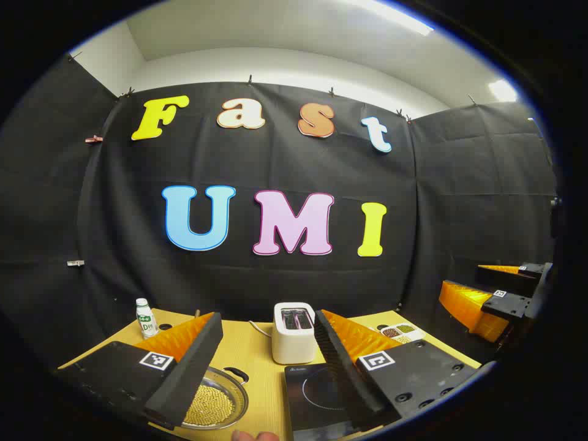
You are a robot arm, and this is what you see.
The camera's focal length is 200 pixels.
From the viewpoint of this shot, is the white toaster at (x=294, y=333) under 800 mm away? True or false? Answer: True.
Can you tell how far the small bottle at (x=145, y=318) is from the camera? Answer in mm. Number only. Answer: 388
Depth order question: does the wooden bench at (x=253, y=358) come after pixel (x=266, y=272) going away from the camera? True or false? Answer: False.
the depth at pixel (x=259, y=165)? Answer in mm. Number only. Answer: 835
